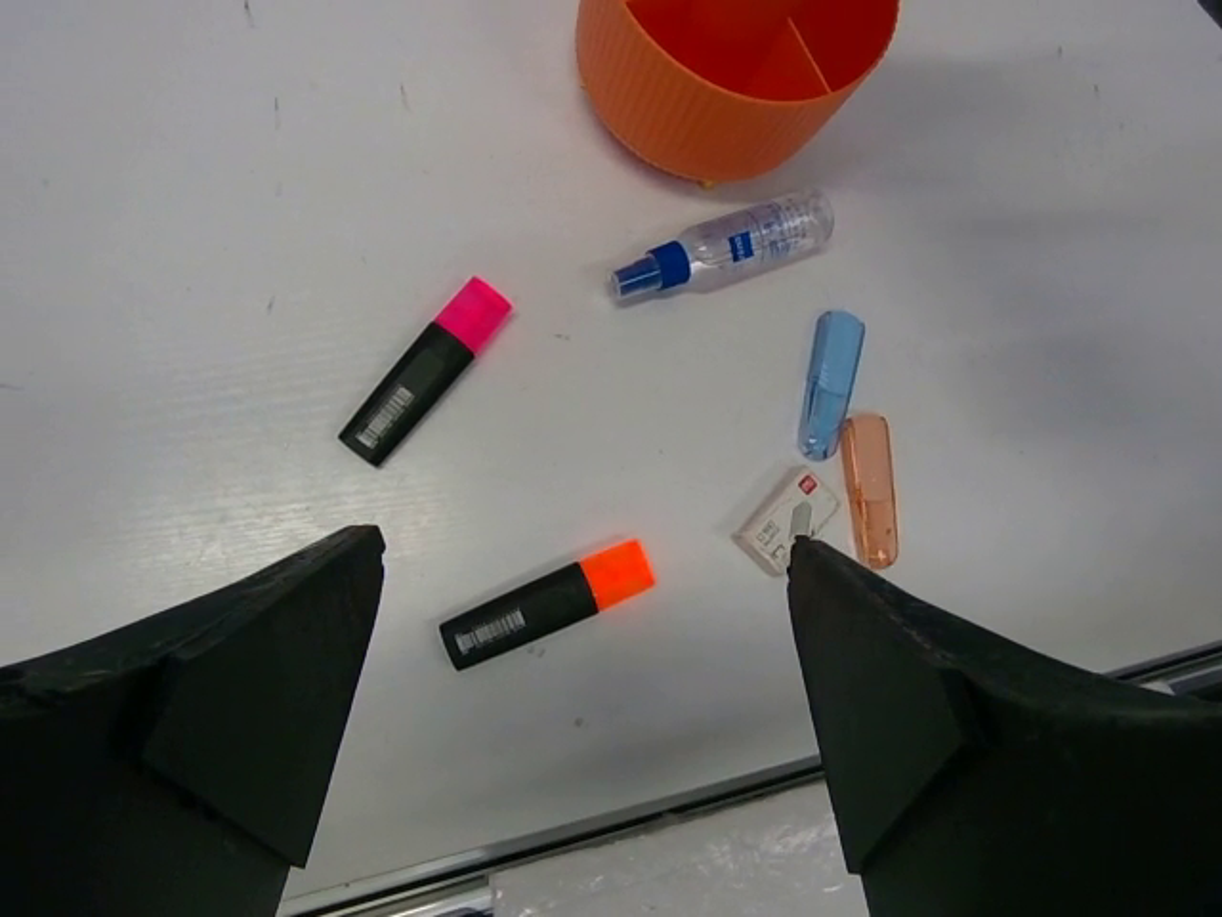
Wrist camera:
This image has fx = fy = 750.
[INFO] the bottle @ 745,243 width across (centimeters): 3.4
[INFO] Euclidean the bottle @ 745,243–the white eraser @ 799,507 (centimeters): 14.1
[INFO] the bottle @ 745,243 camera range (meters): 0.392
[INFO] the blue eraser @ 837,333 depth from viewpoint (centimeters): 41.5
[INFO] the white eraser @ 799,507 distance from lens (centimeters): 39.2
